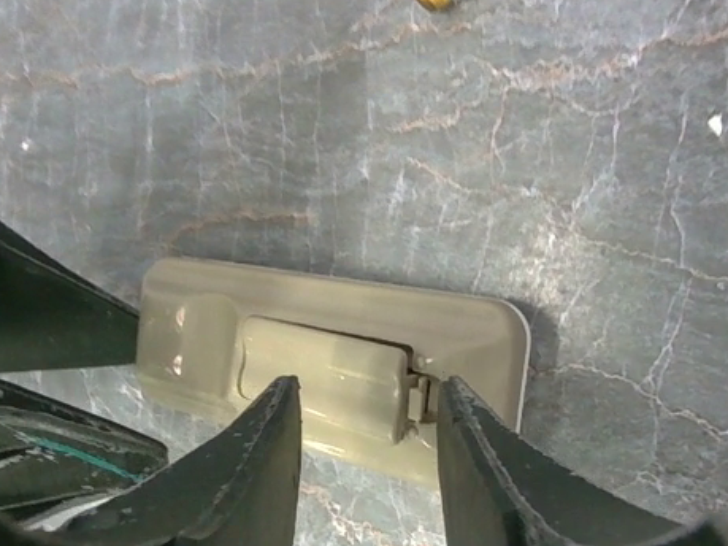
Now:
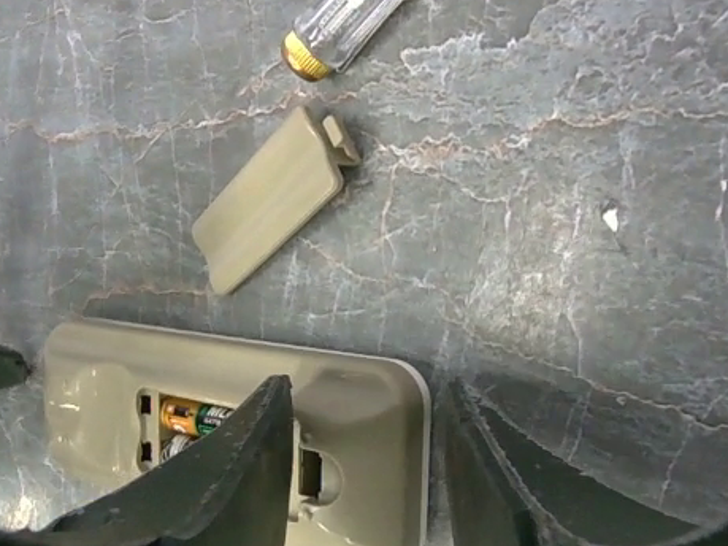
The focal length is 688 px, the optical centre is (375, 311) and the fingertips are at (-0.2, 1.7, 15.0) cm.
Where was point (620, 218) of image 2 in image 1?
[724, 123]
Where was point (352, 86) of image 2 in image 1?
[467, 18]
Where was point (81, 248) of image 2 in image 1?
[176, 181]
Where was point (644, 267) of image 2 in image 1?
out of view
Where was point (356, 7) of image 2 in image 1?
out of view
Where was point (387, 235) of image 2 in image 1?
[496, 150]
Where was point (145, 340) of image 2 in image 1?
[251, 274]
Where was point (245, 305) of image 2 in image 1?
[347, 224]
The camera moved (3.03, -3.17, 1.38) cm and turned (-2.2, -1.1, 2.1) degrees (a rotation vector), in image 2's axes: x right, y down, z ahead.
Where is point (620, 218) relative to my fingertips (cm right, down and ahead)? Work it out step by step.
In image 1: (724, 123)
Lens distortion: small
Without the rotation = (724, 123) rotated by (2.2, 1.1, -2.1) degrees = (737, 79)
Parallax in y = 79 - 218 = -139 px
Pixels from centre = 79 - 311 = -232 px
Depth = (focal length * move down - pixels from centre * move ahead) / parallax = (688 * (-3.17) - (-232) * 1.38) / (-139) = (-2180.96 - (-320.16)) / (-139) = -1860.8 / (-139) = 13.4 cm
Right of the camera = (x - centre x) * depth / focal length = (620 - 375) * 13.4 / 688 = 4.8 cm
Down from the camera = (y - centre y) * depth / focal length = (218 - 311) * 13.4 / 688 = -1.8 cm
From the fingertips = (right, down, depth) - fingertips = (4.8, -1.8, 13.4) - (-0.2, 1.7, 15.0) = (5.0, -3.5, -1.6) cm
Between the fingers? no
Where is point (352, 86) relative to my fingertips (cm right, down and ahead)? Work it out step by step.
In image 1: (467, 18)
Lens distortion: small
Without the rotation = (467, 18) rotated by (2.2, 1.1, -2.1) degrees = (471, -18)
Parallax in x = 471 - 352 = 119 px
Pixels from centre = 471 - 375 = 96 px
Depth = (focal length * move right - pixels from centre * move ahead) / parallax = (688 * 3.03 - 96 * 1.38) / 119 = (2084.64 - 132.48) / 119 = 1952.16 / 119 = 16.4 cm
Right of the camera = (x - centre x) * depth / focal length = (352 - 375) * 16.4 / 688 = -0.5 cm
Down from the camera = (y - centre y) * depth / focal length = (86 - 311) * 16.4 / 688 = -5.4 cm
From the fingertips = (right, down, depth) - fingertips = (-0.5, -5.4, 16.4) - (-0.2, 1.7, 15.0) = (-0.3, -7.1, 1.4) cm
Between the fingers? no
